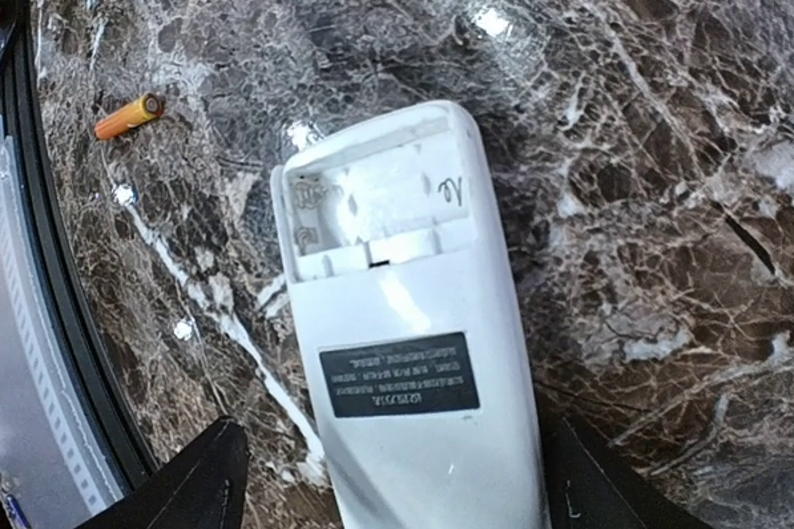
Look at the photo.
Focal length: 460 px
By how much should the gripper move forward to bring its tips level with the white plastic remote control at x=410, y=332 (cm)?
1.2 centimetres along the approach axis.
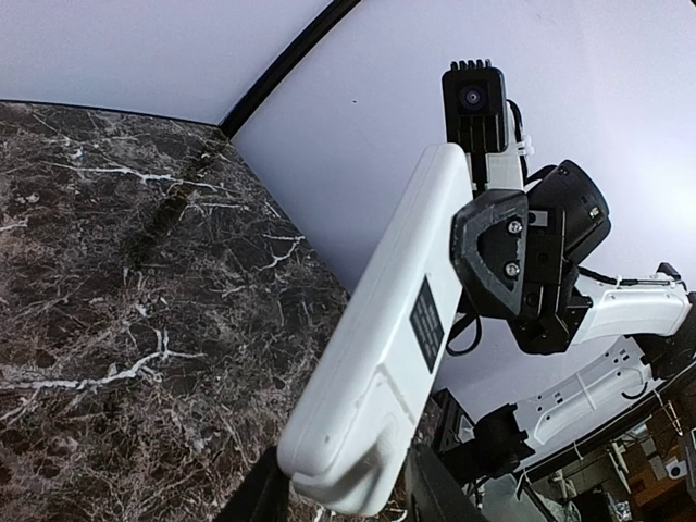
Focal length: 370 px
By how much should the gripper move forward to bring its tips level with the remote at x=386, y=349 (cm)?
1.1 centimetres along the approach axis.
